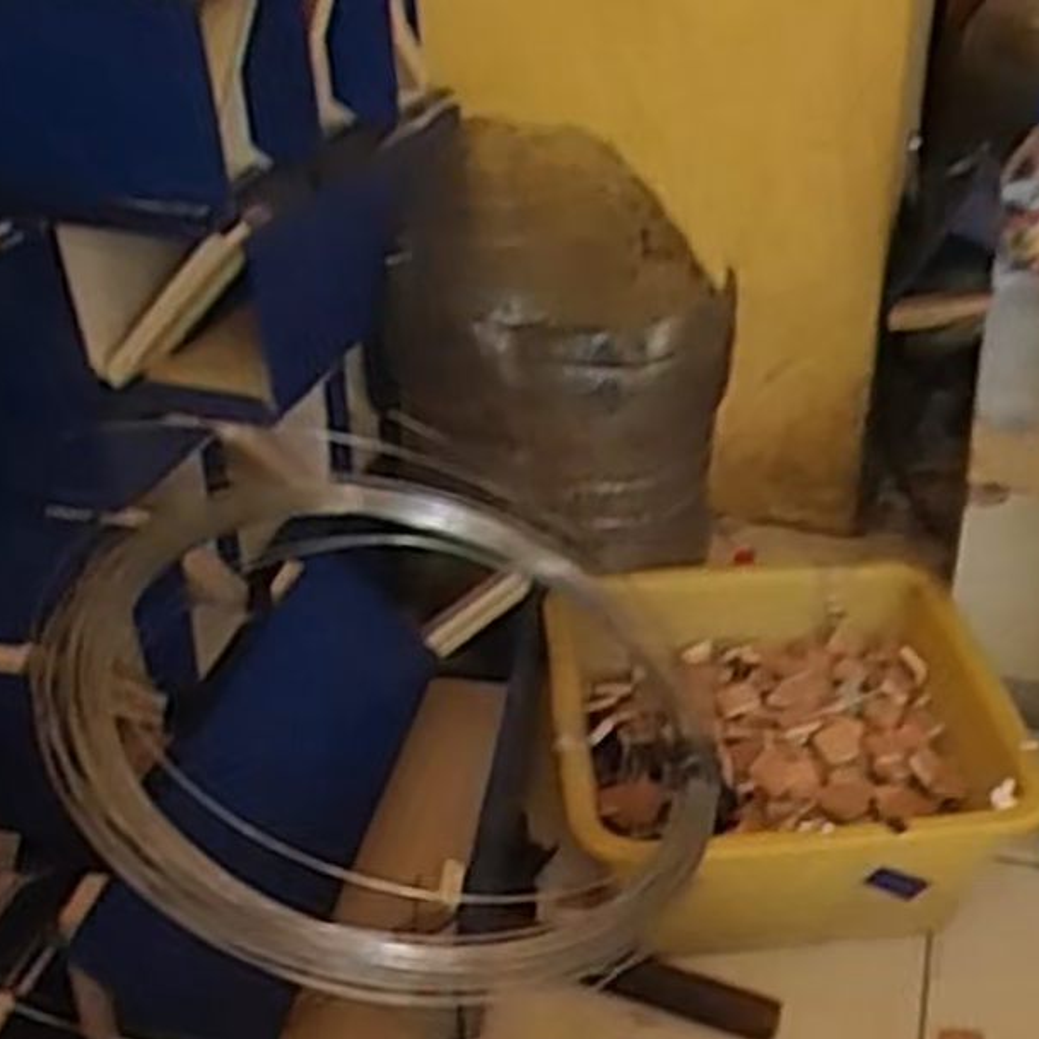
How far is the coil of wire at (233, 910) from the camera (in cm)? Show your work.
Edges: (39, 743), (710, 743)
Actual size ≈ 35.6 cm
Apparent size = 710 - 39 = 671 px
Focal length ≈ 1350 px
Distance = focal length × actual size / apparent size = 1350 × 35.6 / 671 = 71.6 cm
